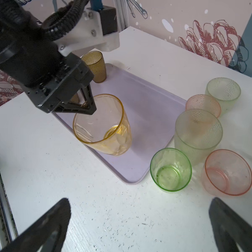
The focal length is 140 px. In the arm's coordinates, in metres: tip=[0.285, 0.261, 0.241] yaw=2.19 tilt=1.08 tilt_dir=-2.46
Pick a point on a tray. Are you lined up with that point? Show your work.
Tray: at (148, 109)
Going straight down, the gripper lands at: (153, 221)
Gap right in the image ≈ 0.004 m
Gap up in the image ≈ 0.262 m
Image right, in the arm's axes = (cos(yaw), sin(yaw)) = (cos(2.19), sin(2.19)) = (-0.580, 0.814)
Image up, in the arm's axes = (-sin(yaw), cos(yaw)) = (-0.814, -0.580)
Move = gap right * image right + gap up * image up = 0.004 * (-0.580, 0.814) + 0.262 * (-0.814, -0.580) = (-0.216, -0.149) m
Goal = tip + move = (0.285, 0.261) + (-0.216, -0.149) = (0.069, 0.112) m
Distance to move = sqrt((-0.216)^2 + (-0.149)^2) = 0.262 m
Lined up (within 0.02 m)? 0.262 >= 0.02, so no
